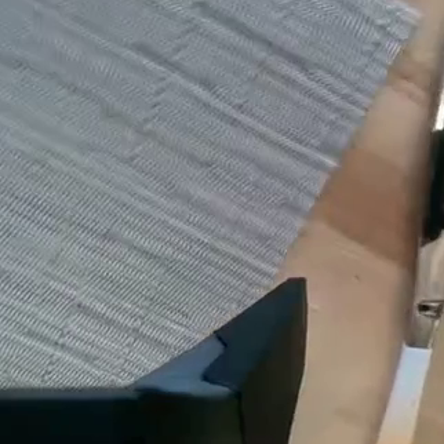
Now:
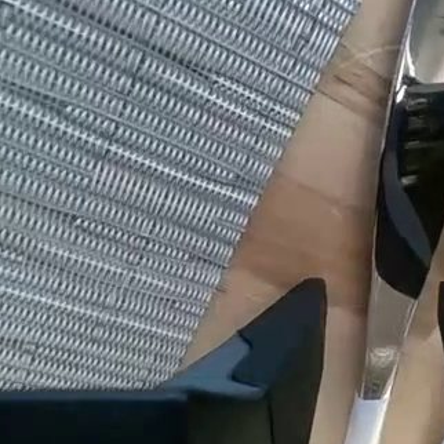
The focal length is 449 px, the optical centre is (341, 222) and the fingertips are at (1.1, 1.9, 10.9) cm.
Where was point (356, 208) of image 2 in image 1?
[412, 178]
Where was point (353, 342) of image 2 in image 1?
[403, 293]
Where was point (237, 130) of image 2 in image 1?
[325, 106]
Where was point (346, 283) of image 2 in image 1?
[400, 241]
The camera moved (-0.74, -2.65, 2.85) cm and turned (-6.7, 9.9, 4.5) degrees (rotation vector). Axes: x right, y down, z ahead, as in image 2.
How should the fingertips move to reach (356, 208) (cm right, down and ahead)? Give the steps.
Same point in image 1: (412, 178)
Lens distortion: small
Without the rotation = (412, 178) rotated by (6.7, -9.9, -4.5) degrees = (329, 122)
Parallax in y = 122 - 208 = -86 px
Pixels from centre = 122 - 222 = -100 px
Depth = (focal length · move down - pixels from centre · move ahead) / parallax = (449 · (-2.65) - (-100) · 2.85) / (-86) = (-1189.85 - (-285)) / (-86) = -904.85 / (-86) = 10.5 cm
Right of the camera = (x - centre x) · depth / focal length = (356 - 341) · 10.5 / 449 = 0.4 cm
Down from the camera = (y - centre y) · depth / focal length = (208 - 222) · 10.5 / 449 = -0.3 cm
From the fingertips = (right, down, depth) - fingertips = (0.4, -0.3, 10.5) - (1.1, 1.9, 10.9) = (-0.7, -2.2, -0.4) cm
Between the fingers? no
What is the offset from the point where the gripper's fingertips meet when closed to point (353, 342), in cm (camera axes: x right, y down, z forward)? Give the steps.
Same point in image 1: (403, 293)
Lens distortion: small
Without the rotation = (403, 293) rotated by (6.7, -9.9, -4.5) degrees = (328, 237)
Parallax in y = 237 - 342 = -105 px
Pixels from centre = 237 - 222 = 15 px
Depth = (focal length · move down - pixels from centre · move ahead) / parallax = (449 · (-2.65) - 15 · 2.85) / (-105) = (-1189.85 - 42.75) / (-105) = -1232.6 / (-105) = 11.7 cm
Right of the camera = (x - centre x) · depth / focal length = (353 - 341) · 11.7 / 449 = 0.3 cm
Down from the camera = (y - centre y) · depth / focal length = (342 - 222) · 11.7 / 449 = 3.1 cm
From the fingertips = (right, down, depth) - fingertips = (0.3, 3.1, 11.7) - (1.1, 1.9, 10.9) = (-0.8, 1.2, 0.8) cm
Between the fingers? maybe
